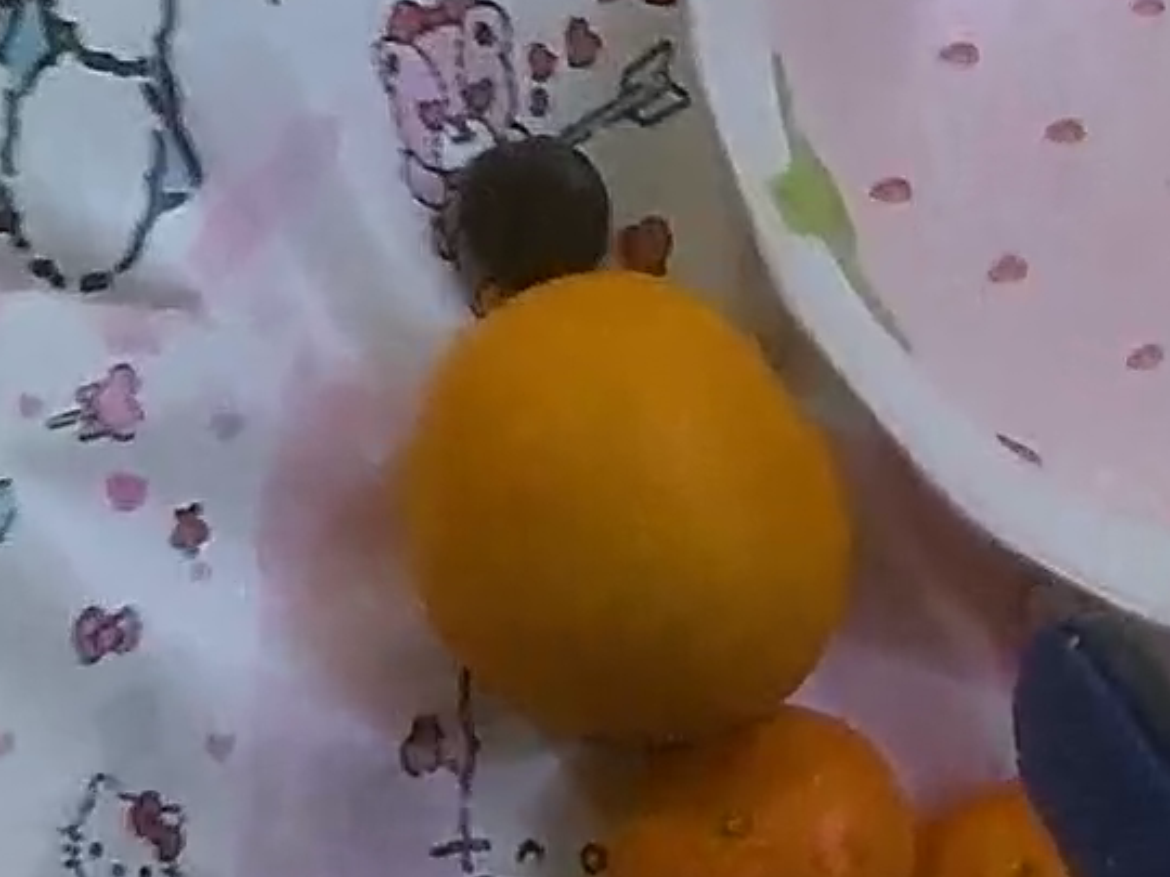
1. Determine the physical width of the orange at (625, 516).
55 mm.
2. The orange at (625, 516) — depth?
153 mm.
